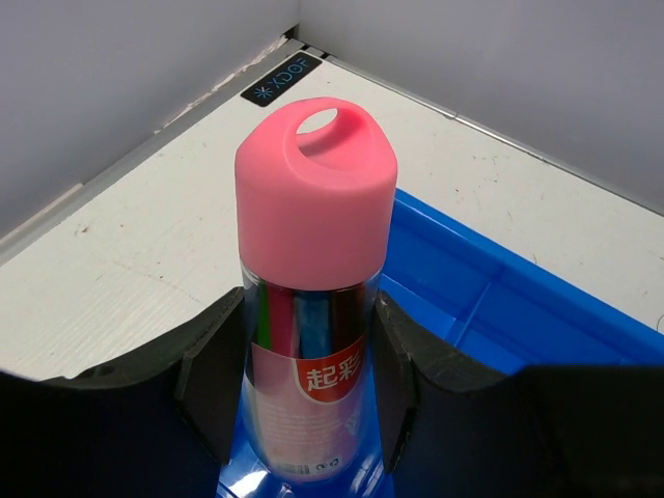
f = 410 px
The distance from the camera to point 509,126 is 457 mm.
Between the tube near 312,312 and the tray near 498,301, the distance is 181 mm.
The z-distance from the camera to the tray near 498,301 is 256 mm.
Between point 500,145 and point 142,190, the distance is 346 mm.
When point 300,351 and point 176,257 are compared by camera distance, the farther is point 176,257.
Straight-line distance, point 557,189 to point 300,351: 360 mm.
